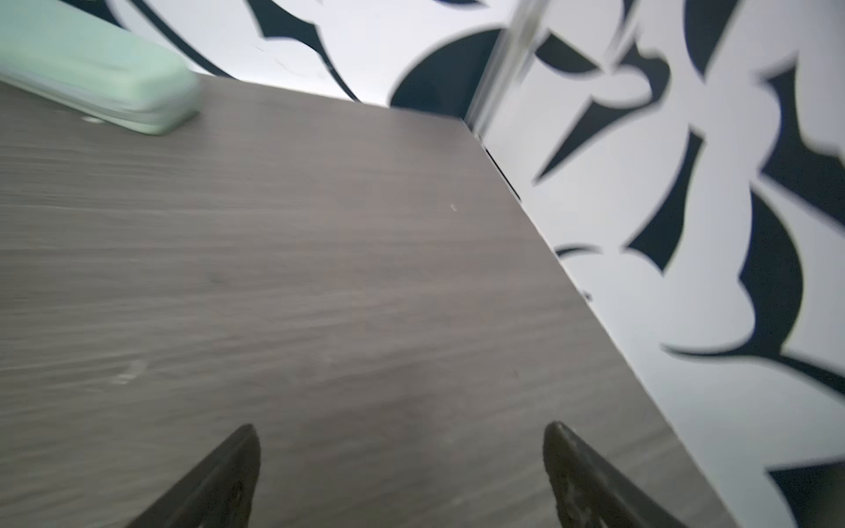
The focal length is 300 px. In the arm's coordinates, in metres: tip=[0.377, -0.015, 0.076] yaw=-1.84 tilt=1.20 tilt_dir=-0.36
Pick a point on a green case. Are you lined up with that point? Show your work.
Green case: at (100, 78)
Where the gripper would land, going straight down: (372, 470)
Offset right in the picture: about -0.213 m
Offset up in the picture: about 0.204 m
Picture right, in the arm's axes = (cos(yaw), sin(yaw)) = (cos(-1.84), sin(-1.84)) = (-0.266, -0.964)
Picture up, in the arm's axes = (-sin(yaw), cos(yaw)) = (0.964, -0.266)
Move = offset right * picture right + offset up * picture up = -0.213 * (-0.266, -0.964) + 0.204 * (0.964, -0.266) = (0.253, 0.151) m
Target = tip + move = (0.377, -0.015) + (0.253, 0.151) = (0.630, 0.136) m
Distance to move = sqrt(0.253^2 + 0.151^2) = 0.295 m
Lined up (within 0.02 m)? 0.295 >= 0.02, so no
